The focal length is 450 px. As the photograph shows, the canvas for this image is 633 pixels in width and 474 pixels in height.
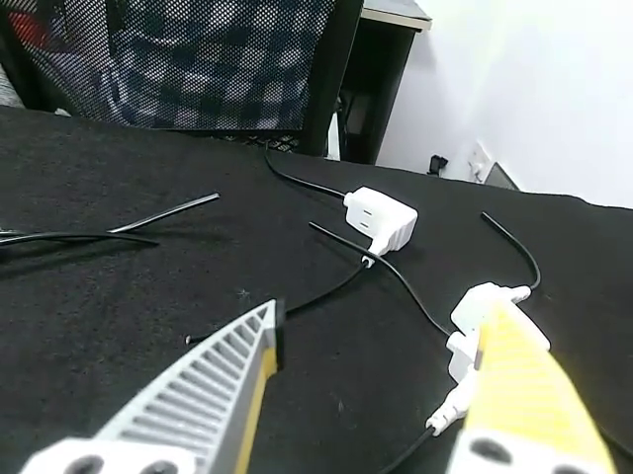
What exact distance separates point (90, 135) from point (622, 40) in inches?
42.49

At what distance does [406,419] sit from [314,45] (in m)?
0.45

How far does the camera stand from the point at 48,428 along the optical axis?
18.4 centimetres

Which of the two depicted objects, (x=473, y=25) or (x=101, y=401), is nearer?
(x=101, y=401)

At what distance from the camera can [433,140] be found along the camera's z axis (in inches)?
67.86

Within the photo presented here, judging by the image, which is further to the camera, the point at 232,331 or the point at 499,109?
the point at 499,109

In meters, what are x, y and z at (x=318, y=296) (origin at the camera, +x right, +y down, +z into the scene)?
(0.008, 0.039, 0.271)

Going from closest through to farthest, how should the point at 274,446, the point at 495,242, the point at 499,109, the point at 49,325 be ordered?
the point at 274,446, the point at 49,325, the point at 495,242, the point at 499,109

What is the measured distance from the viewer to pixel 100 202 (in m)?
0.31

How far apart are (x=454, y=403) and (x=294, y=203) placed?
0.19m

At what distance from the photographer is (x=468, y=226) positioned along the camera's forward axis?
375mm

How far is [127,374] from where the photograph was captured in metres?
0.21

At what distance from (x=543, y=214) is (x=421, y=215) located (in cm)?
13.0

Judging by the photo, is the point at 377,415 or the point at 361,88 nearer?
the point at 377,415

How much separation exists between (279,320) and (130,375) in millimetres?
125

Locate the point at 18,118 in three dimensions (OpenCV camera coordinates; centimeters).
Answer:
(-24.4, -9.6, 38.1)

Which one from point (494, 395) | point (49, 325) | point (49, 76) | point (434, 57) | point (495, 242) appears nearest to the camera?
point (494, 395)

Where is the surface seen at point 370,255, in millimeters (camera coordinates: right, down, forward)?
(42, 15, 296)

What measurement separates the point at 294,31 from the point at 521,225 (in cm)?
32.1

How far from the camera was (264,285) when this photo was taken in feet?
0.90

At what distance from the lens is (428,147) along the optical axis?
1.75 meters

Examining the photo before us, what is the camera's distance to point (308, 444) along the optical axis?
0.20m

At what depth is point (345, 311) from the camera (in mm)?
268
